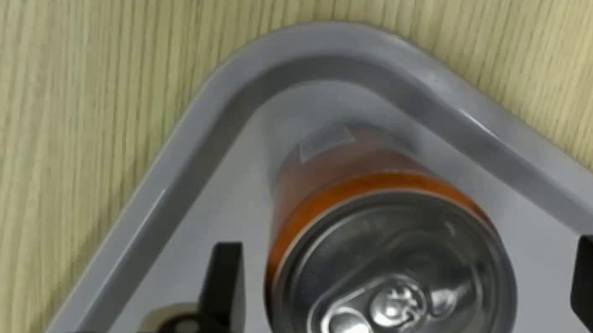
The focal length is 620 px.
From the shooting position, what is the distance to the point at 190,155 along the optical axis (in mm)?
228

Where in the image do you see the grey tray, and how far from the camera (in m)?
[330, 37], 0.224 m

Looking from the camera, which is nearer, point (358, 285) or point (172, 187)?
point (358, 285)

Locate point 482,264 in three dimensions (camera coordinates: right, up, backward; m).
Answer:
(0.043, -0.023, -0.143)

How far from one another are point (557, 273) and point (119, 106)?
7.27 inches

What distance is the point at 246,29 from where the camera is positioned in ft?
0.758

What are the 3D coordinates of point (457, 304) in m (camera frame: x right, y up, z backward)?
(0.038, -0.032, -0.143)

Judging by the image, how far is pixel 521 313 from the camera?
0.250 meters

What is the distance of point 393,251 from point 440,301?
0.016 metres

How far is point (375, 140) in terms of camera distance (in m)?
0.199

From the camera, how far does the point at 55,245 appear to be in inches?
9.55

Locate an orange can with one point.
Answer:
(373, 187)

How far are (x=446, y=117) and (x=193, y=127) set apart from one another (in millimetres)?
93

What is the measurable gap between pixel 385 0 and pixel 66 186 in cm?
14.0

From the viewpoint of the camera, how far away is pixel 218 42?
0.760ft

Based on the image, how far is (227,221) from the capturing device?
0.241 metres

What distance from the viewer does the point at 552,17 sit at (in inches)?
9.21

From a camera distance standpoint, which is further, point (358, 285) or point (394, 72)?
point (394, 72)

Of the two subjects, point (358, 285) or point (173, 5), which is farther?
point (173, 5)
